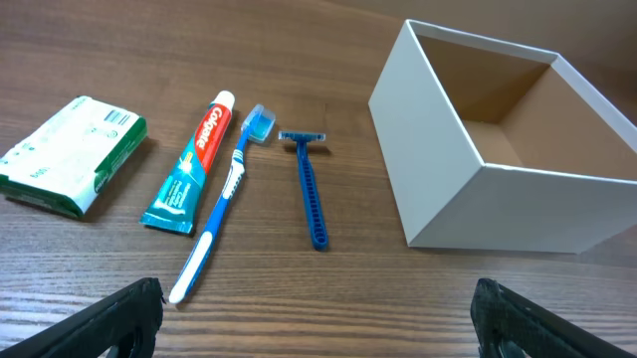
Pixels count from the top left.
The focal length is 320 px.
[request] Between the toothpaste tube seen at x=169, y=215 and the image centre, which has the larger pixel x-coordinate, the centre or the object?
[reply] the centre
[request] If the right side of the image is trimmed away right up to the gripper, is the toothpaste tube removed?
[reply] no
